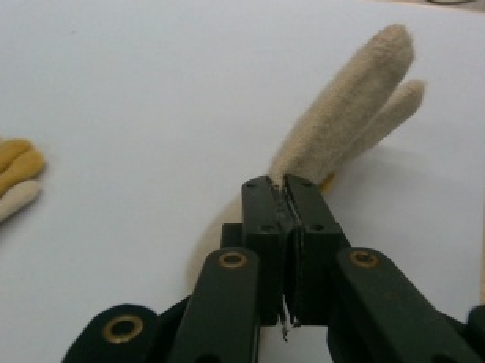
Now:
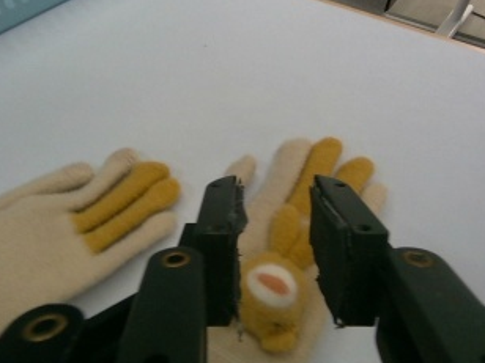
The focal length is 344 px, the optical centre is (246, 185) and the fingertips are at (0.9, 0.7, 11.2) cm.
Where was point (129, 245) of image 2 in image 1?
out of view
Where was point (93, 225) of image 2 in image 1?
out of view
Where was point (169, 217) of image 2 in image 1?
[32, 185]
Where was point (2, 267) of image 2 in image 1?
out of view
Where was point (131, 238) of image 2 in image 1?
out of view
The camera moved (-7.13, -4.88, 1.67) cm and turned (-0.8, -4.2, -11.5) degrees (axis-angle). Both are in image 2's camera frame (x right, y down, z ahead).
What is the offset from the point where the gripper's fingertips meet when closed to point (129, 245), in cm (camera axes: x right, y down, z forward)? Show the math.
Same point in image 1: out of view, so can't triangulate
Estimated depth ~ 19.7 cm
Right of the camera = (x - centre x) * depth / focal length = (129 - 246) * 19.7 / 344 = -6.7 cm
Down from the camera = (y - centre y) * depth / focal length = (245 - 185) * 19.7 / 344 = 3.4 cm
From the fingertips = (right, down, depth) - fingertips = (-6.7, 3.4, 19.7) - (0.9, 0.7, 11.2) = (-7.6, 2.7, 8.5) cm
Between the fingers? no
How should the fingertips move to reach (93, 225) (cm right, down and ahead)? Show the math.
Same point in image 1: out of view, so can't triangulate
Estimated depth ~ 20.2 cm
Right of the camera = (x - centre x) * depth / focal length = (93 - 246) * 20.2 / 344 = -9.0 cm
Down from the camera = (y - centre y) * depth / focal length = (225 - 185) * 20.2 / 344 = 2.3 cm
From the fingertips = (right, down, depth) - fingertips = (-9.0, 2.3, 20.2) - (0.9, 0.7, 11.2) = (-9.9, 1.6, 9.0) cm
Between the fingers? no
